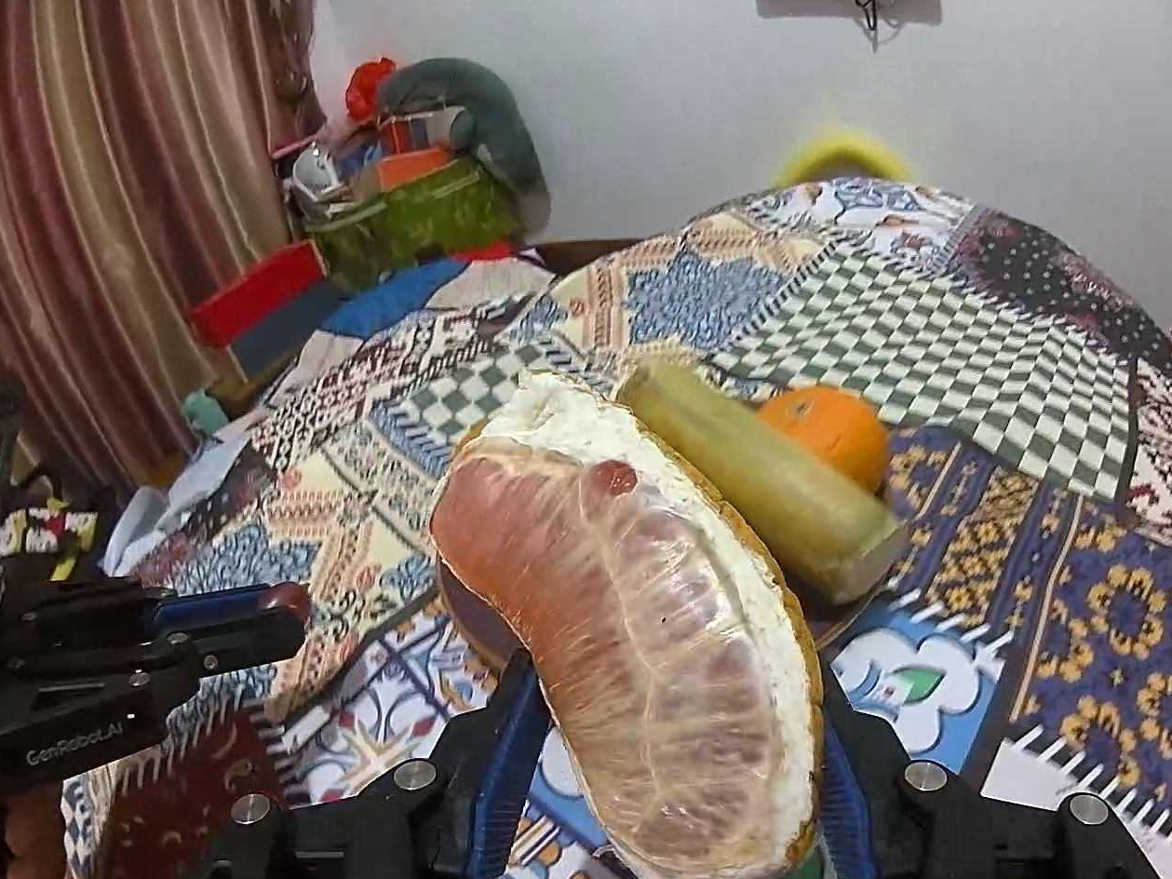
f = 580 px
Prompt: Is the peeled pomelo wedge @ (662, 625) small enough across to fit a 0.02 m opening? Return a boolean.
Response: false

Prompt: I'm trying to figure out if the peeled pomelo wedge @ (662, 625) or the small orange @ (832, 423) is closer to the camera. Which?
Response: the peeled pomelo wedge

